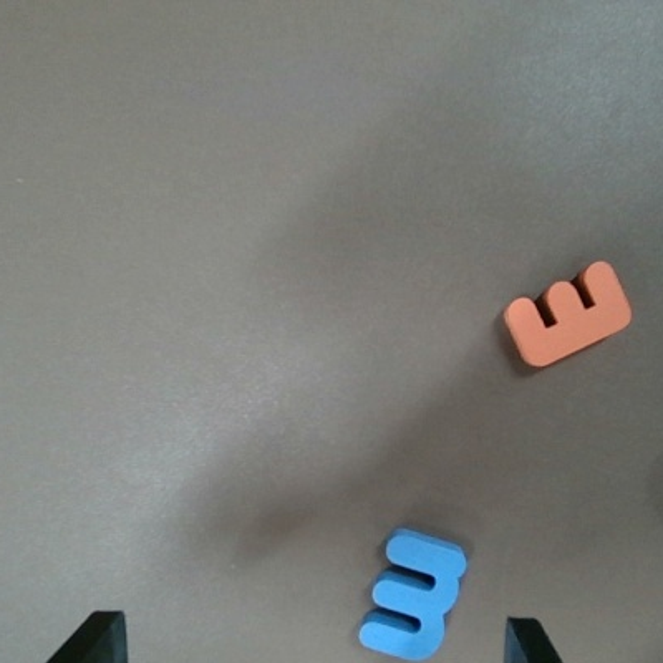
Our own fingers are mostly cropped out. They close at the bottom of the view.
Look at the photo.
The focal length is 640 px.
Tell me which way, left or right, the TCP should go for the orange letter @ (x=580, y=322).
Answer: right
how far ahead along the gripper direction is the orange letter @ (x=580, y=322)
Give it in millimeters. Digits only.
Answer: 24
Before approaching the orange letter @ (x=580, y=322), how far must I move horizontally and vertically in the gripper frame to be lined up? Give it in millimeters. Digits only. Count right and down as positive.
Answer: (74, -84)
